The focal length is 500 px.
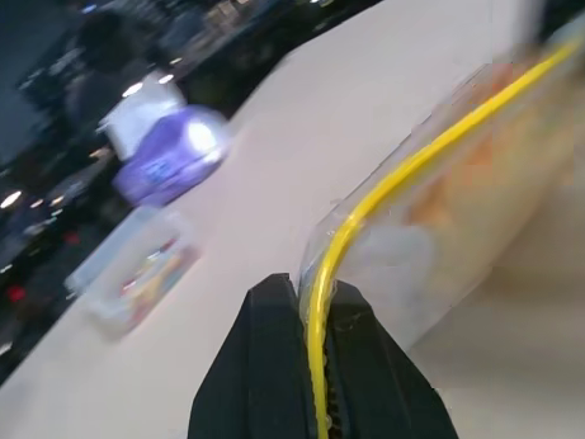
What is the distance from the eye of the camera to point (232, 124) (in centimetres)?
70.1

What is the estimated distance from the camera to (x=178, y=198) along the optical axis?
604mm

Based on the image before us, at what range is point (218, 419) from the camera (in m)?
0.062

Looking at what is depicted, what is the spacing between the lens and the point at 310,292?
7.7 centimetres

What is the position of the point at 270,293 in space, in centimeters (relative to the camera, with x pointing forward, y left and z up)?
(8.0, 0.4, -1.2)

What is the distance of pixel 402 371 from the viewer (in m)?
0.069

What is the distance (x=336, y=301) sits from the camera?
78mm

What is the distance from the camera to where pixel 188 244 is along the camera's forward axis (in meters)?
0.444

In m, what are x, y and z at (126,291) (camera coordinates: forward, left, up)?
(0.439, 0.149, -0.065)

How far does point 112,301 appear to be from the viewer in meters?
0.439

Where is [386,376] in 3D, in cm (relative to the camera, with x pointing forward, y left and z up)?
(6.7, -1.2, -2.1)

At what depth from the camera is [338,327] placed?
0.073 meters
